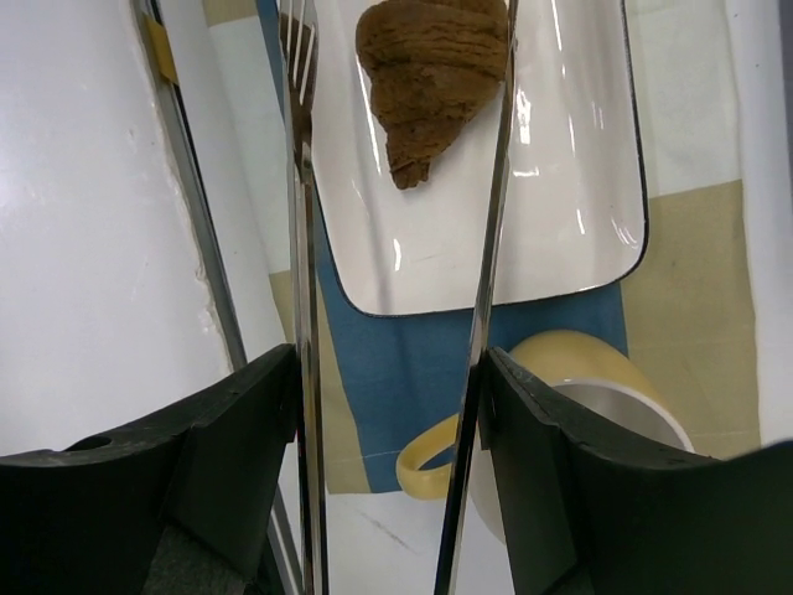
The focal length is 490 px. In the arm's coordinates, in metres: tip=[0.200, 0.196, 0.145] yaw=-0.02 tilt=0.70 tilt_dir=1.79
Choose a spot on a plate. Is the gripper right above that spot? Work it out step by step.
Plate: at (405, 248)
Spot straight below the gripper: (436, 293)
Offset right in the picture ≈ -0.017 m
Offset up in the picture ≈ 0.022 m
Picture right, in the arm's axes = (cos(yaw), sin(yaw)) = (cos(-0.02), sin(-0.02)) = (1.000, -0.020)
Picture up, in the arm's axes = (-sin(yaw), cos(yaw)) = (0.020, 1.000)
Move = offset right × picture right + offset up × picture up = -0.017 × (1.000, -0.020) + 0.022 × (0.020, 1.000) = (-0.017, 0.022) m
Goal = tip + move = (0.200, 0.196) + (-0.017, 0.022) = (0.183, 0.218) m
Distance to move = √((-0.017)² + 0.022²) = 0.028 m
Lined up (within 0.02 m)? 0.028 ≥ 0.02, so no
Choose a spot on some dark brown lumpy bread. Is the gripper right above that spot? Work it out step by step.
Dark brown lumpy bread: at (430, 55)
Spot straight below the gripper: (436, 293)
Offset right in the picture ≈ 0.000 m
Offset up in the picture ≈ 0.105 m
Picture right, in the arm's axes = (cos(yaw), sin(yaw)) = (cos(-0.02), sin(-0.02)) = (1.000, -0.020)
Picture up, in the arm's axes = (-sin(yaw), cos(yaw)) = (0.020, 1.000)
Move = offset right × picture right + offset up × picture up = 0.000 × (1.000, -0.020) + 0.105 × (0.020, 1.000) = (0.002, 0.105) m
Goal = tip + move = (0.200, 0.196) + (0.002, 0.105) = (0.202, 0.301) m
Distance to move = √(0.002² + 0.105²) = 0.105 m
Lined up (within 0.02 m)? 0.105 ≥ 0.02, so no
